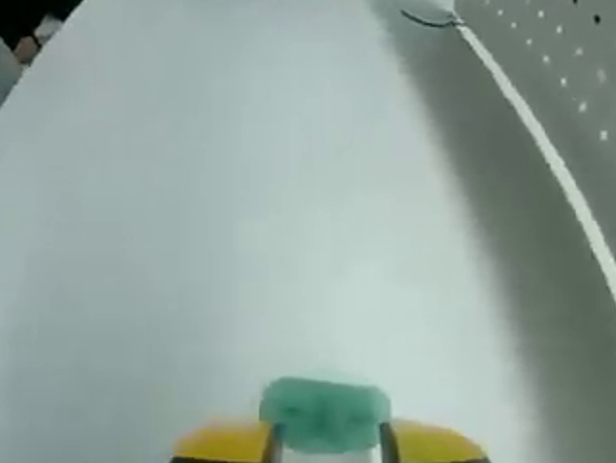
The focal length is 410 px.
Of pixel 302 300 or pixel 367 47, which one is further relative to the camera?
pixel 367 47

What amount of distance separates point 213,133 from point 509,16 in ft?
0.808

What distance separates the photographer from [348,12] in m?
0.335

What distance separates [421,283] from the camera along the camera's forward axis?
6.87 inches

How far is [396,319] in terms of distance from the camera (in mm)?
163

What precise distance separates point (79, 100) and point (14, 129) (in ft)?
0.158

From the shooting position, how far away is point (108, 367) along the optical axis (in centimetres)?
13.5

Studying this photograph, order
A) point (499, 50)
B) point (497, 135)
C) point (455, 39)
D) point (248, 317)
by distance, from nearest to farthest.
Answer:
point (248, 317) < point (497, 135) < point (499, 50) < point (455, 39)

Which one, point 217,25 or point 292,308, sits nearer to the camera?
point 292,308

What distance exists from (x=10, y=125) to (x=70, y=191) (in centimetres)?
9.0

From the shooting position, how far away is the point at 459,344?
0.520 feet

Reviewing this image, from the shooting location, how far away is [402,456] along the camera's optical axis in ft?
0.289

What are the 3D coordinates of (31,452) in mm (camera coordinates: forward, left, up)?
(109, 104, -82)

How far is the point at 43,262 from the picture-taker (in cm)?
15.6

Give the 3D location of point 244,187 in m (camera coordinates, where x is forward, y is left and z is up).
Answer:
(0.194, 0.031, 0.021)

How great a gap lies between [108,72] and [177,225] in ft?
0.495

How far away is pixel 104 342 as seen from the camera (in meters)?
0.140

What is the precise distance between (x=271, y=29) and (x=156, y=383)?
10.72 inches

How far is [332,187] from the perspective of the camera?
0.201 m

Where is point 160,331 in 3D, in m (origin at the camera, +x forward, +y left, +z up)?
(0.147, 0.057, -0.038)

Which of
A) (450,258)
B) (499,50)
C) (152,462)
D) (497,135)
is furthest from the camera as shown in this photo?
(499,50)

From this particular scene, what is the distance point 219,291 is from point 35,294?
0.276 ft

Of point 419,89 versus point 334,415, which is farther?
point 419,89
